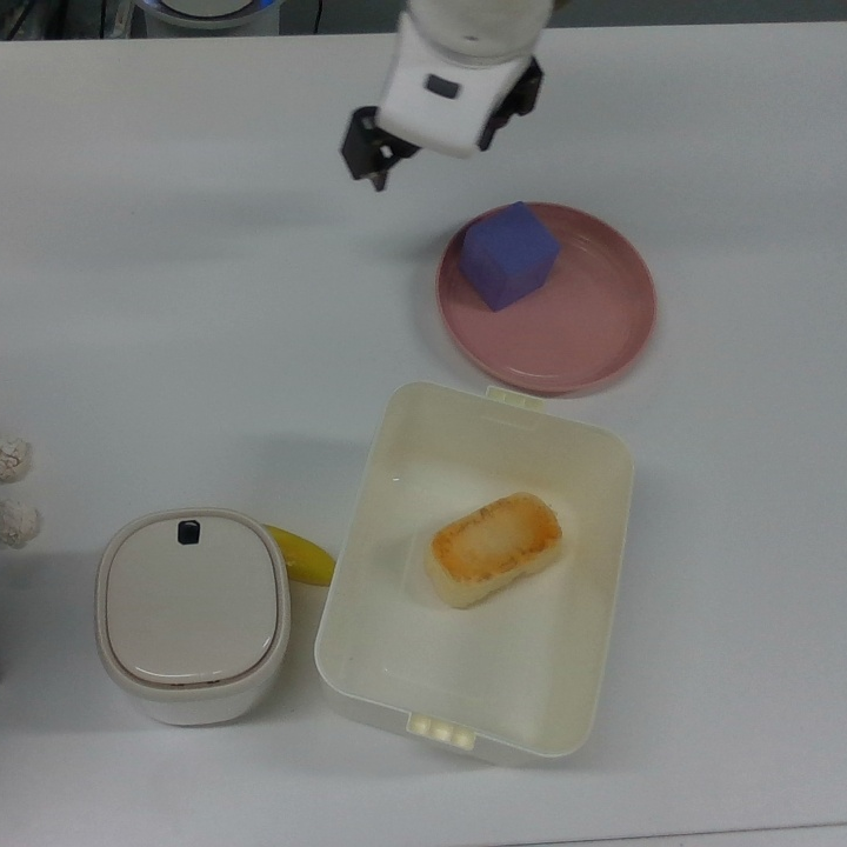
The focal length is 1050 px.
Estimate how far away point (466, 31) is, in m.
0.61
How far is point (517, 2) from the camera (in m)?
0.58
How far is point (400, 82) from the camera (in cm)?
64.2
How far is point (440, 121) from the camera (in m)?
0.64
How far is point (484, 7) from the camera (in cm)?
58.2
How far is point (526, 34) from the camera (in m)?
0.62
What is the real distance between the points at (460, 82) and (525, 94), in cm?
15.6
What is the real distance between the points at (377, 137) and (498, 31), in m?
0.15
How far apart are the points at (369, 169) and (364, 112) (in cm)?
6.9
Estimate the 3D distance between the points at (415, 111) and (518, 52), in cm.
7.0
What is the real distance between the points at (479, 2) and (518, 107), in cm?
22.6
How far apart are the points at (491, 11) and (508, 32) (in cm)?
3.2
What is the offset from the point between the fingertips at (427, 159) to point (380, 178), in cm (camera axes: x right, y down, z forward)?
-4.0, 2.2, -2.7
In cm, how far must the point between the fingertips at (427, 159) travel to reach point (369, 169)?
6.7
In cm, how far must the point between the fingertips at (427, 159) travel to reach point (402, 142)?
7.1
